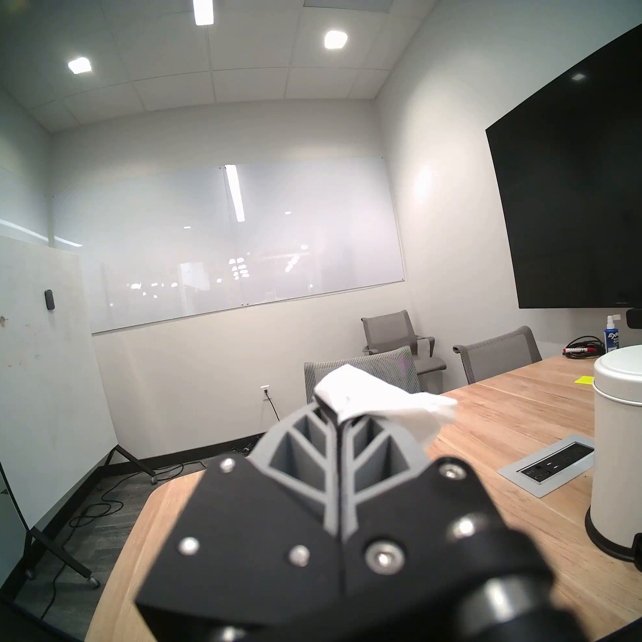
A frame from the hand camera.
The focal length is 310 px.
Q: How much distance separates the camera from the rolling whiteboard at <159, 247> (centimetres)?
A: 247.2
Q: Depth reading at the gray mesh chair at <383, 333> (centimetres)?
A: 274.9
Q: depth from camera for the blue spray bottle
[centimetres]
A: 103.2
